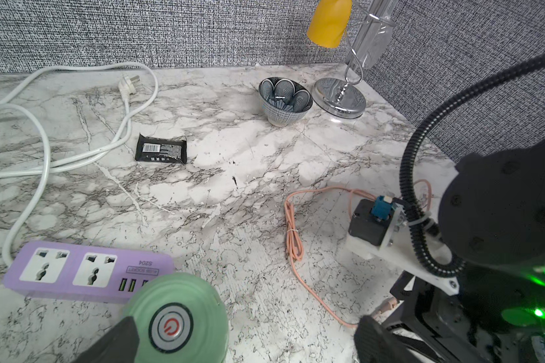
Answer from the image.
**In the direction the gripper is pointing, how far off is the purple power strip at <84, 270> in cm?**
The purple power strip at <84, 270> is 11.2 cm ahead.

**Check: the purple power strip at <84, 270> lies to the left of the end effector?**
yes

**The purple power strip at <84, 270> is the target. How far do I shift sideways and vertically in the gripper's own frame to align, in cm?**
The in-plane displacement from the gripper axis to the purple power strip at <84, 270> amounts to 16.5 cm to the left and 7.5 cm down.

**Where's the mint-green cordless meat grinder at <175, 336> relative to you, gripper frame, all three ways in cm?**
I'd say 4.4 cm to the left, 5.1 cm down and 2.9 cm forward.

